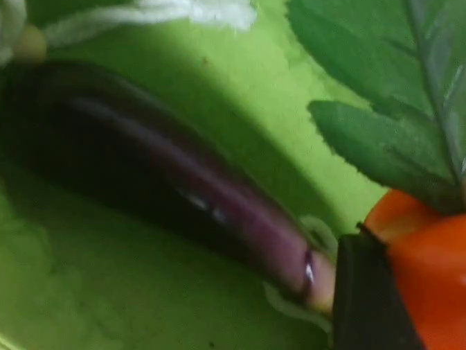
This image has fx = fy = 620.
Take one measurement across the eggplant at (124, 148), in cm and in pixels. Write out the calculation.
Physical size ≈ 13.0 cm
Edges: (4, 89), (307, 238)
Size in the image = sqrt((307 - 4)^2 + (238 - 89)^2) = 338 px
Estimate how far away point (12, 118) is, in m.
0.200
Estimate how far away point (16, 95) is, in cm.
20.0
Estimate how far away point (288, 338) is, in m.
0.266
